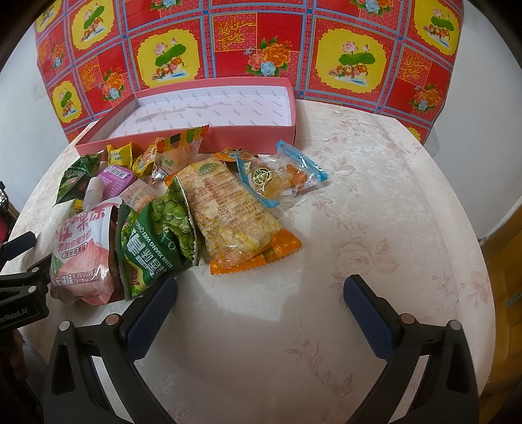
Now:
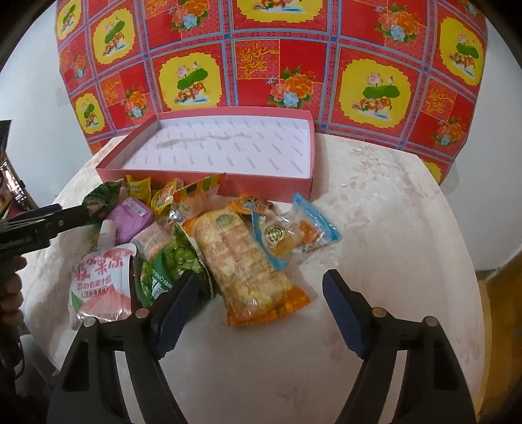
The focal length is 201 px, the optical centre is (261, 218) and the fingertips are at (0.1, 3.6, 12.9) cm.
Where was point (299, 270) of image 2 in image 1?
[289, 213]
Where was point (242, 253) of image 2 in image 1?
[226, 196]
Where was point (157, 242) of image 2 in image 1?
[143, 195]
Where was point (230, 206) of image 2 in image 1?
[214, 156]
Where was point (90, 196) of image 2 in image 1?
[70, 170]
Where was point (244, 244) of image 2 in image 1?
[228, 187]
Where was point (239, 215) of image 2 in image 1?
[223, 163]
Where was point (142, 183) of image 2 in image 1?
[123, 149]
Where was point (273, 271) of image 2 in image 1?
[259, 212]
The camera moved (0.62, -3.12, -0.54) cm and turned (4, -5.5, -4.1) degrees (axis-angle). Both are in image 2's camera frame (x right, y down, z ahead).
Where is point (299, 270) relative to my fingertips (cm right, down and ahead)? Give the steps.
Match in image 1: (289, 213)
Lens distortion: small
Without the rotation = (289, 213) rotated by (-4, 5.5, 4.1) degrees = (309, 230)
Parallax in y = 230 - 270 = -40 px
Pixels from centre = 230 - 218 = 12 px
Depth = (focal length * move down - pixels from centre * move ahead) / parallax = (201 * (-3.12) - 12 * (-0.54)) / (-40) = (-627.12 - (-6.48)) / (-40) = -620.64 / (-40) = 15.5 cm
Right of the camera ≈ 3.0 cm
Down from the camera ≈ 4.2 cm
Offset = (right, down, depth) - fingertips = (3.0, 4.2, 15.5) - (0.1, 3.6, 12.9) = (2.9, 0.6, 2.6) cm
Between the fingers? no
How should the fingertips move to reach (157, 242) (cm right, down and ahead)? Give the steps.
Match in image 1: (143, 195)
Lens distortion: too large to triangulate
Depth ≈ 13.9 cm
Right of the camera ≈ -8.0 cm
Down from the camera ≈ 1.9 cm
Offset = (right, down, depth) - fingertips = (-8.0, 1.9, 13.9) - (0.1, 3.6, 12.9) = (-8.1, -1.7, 1.0) cm
Between the fingers? no
